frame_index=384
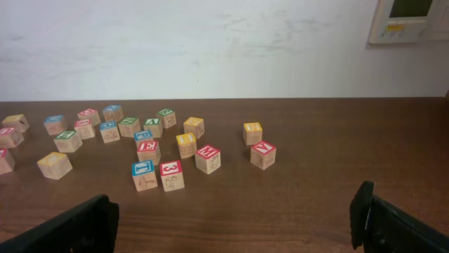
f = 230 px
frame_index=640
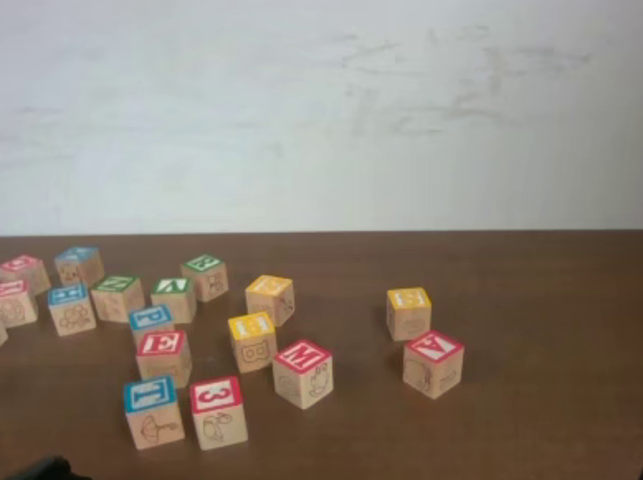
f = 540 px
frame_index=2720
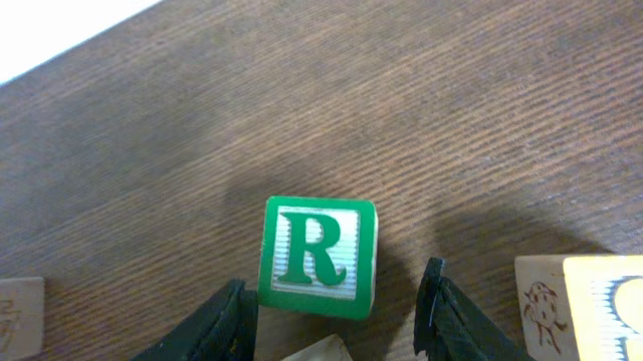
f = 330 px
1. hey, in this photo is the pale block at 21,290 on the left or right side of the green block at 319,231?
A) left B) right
A
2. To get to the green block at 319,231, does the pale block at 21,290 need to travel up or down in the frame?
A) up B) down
A
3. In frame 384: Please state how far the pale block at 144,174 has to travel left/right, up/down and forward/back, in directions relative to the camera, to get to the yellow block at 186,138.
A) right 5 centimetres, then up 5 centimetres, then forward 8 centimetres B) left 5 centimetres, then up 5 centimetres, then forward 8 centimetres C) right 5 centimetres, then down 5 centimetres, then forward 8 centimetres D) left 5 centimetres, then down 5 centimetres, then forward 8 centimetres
A
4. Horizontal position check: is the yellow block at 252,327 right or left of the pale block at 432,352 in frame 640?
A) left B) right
A
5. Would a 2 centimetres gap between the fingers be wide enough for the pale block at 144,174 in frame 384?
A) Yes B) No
B
